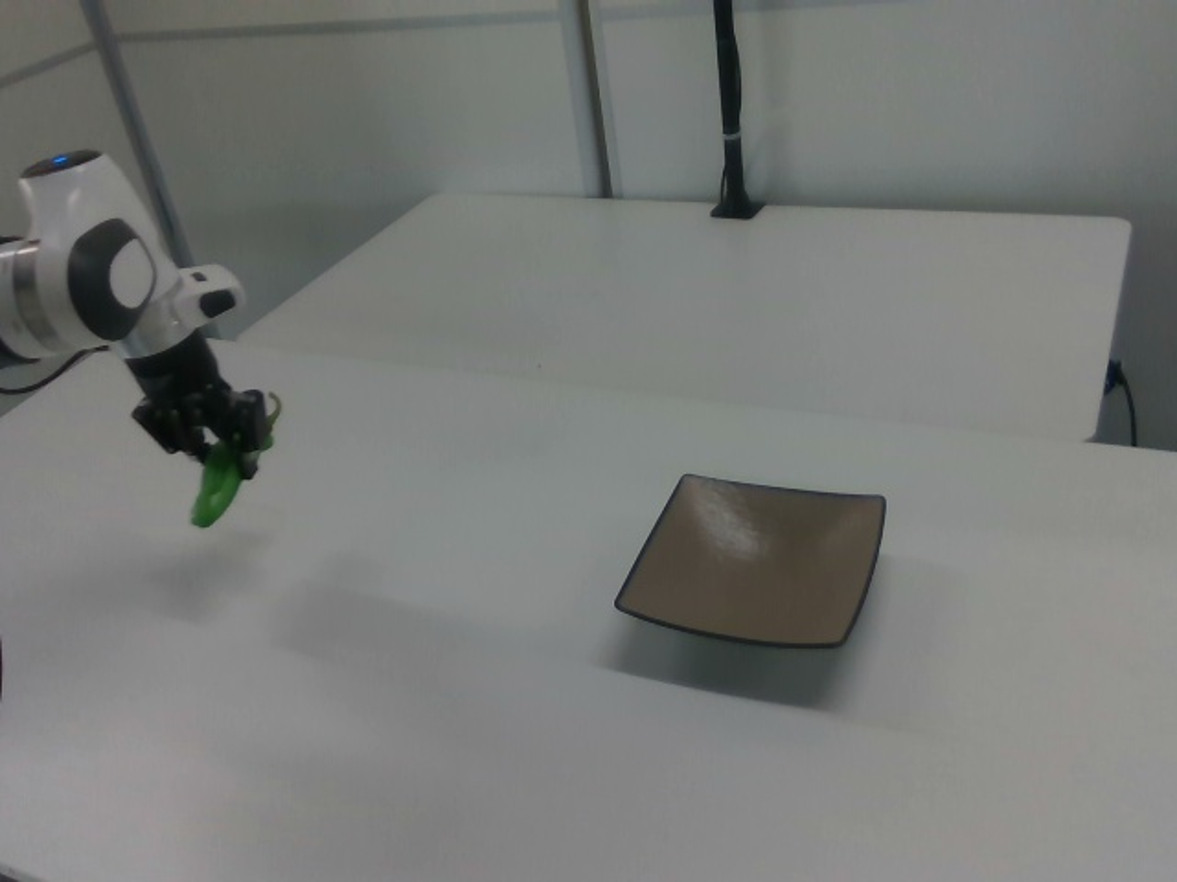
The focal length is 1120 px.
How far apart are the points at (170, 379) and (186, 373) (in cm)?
1.6
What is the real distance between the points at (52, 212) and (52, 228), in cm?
1.7
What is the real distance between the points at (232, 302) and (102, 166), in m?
0.17
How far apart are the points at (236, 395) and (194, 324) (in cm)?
8.7
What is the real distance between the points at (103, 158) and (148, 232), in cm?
7.0
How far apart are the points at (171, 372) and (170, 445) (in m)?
0.12
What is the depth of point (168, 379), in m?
1.04
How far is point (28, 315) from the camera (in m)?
0.88
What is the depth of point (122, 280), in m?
0.91
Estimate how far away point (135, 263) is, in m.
0.93
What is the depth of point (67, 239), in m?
0.89
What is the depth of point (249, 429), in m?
1.10
